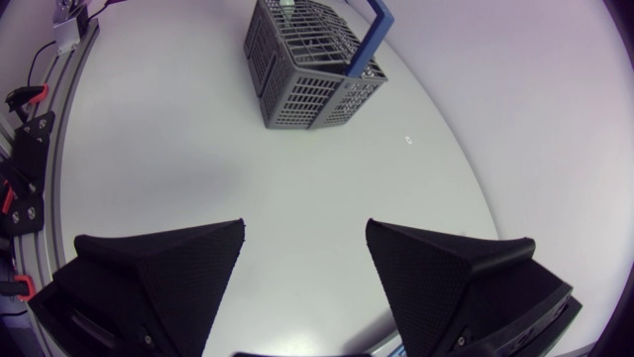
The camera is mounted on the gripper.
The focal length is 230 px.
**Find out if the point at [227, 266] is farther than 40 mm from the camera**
Yes.

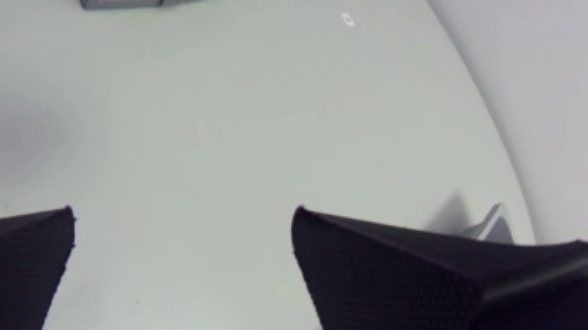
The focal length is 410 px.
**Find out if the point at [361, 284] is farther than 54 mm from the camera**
Yes.

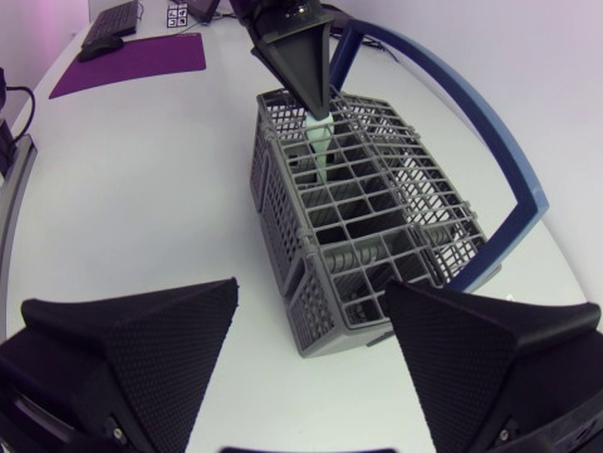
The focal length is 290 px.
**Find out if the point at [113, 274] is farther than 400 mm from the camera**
No.

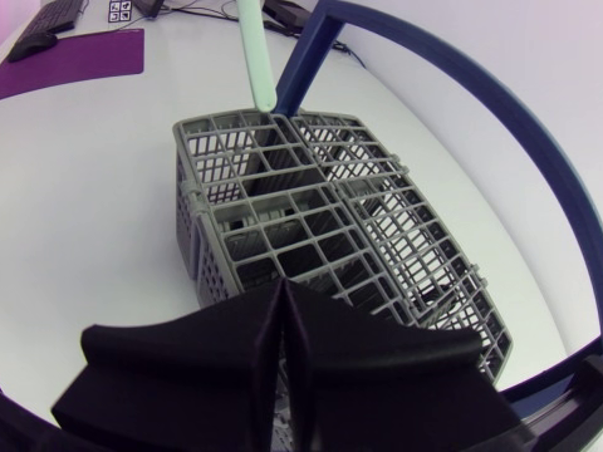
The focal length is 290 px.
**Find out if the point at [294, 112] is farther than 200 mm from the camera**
No.

